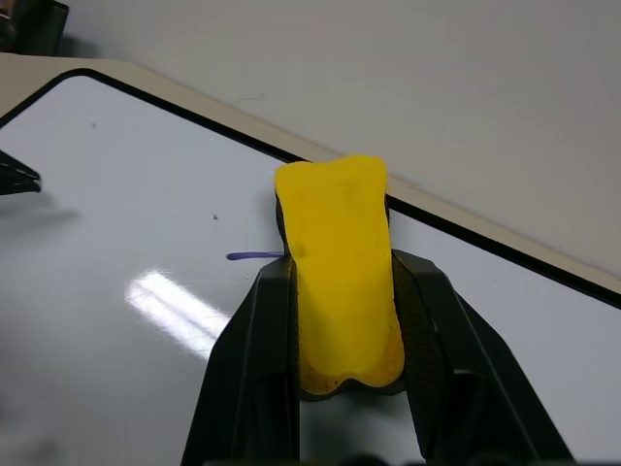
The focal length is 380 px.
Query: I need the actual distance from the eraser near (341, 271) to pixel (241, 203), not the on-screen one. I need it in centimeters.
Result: about 5.8 cm
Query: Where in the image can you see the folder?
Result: I'd need a view that shows the folder, and this one doesn't.
